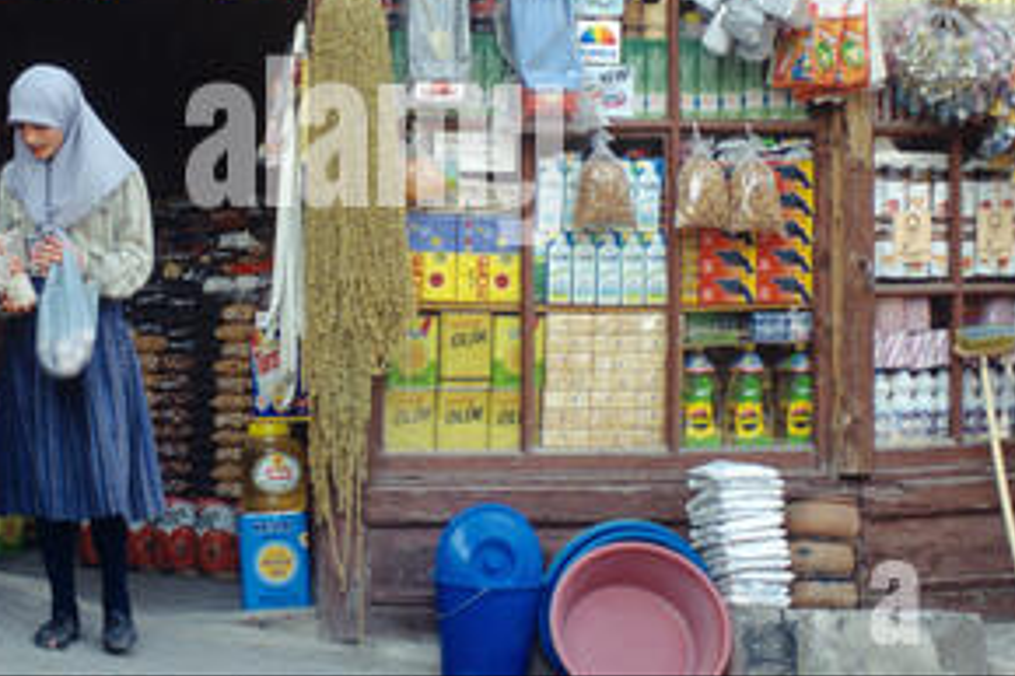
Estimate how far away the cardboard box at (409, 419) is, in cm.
605.1
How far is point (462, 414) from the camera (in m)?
6.09
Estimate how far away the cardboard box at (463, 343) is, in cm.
613.3
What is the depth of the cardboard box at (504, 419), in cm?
611.7
